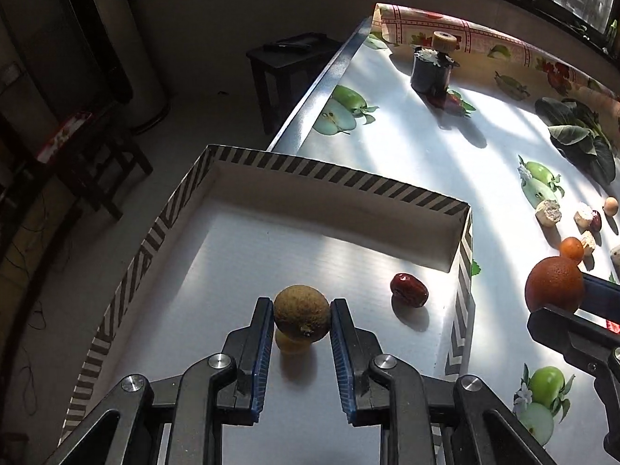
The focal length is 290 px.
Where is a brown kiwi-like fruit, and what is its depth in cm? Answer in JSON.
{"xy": [302, 317], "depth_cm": 11.1}
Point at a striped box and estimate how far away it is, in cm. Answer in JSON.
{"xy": [341, 180], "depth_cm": 22.6}
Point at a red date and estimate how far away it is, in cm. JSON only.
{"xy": [408, 290], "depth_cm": 18.5}
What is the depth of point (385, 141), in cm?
29.2
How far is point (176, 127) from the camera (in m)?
1.535
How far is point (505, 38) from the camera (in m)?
0.312
